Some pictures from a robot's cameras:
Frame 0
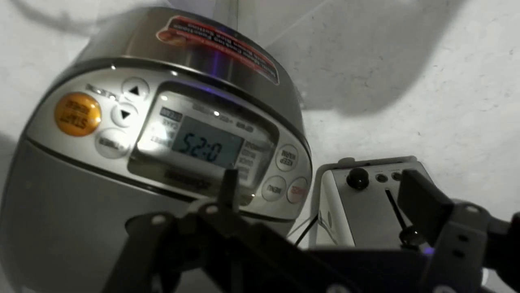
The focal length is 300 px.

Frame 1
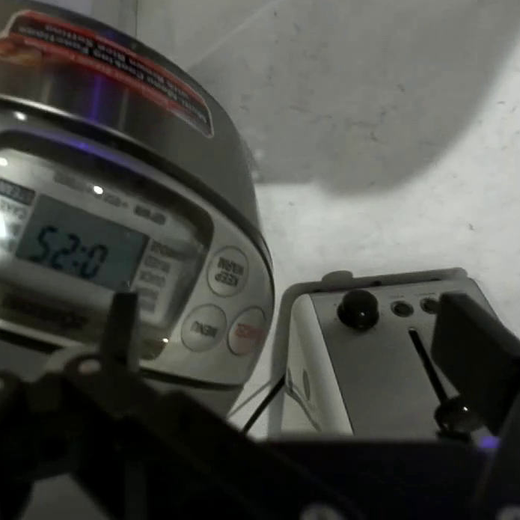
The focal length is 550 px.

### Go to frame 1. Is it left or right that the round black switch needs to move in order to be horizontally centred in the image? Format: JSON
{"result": "left"}

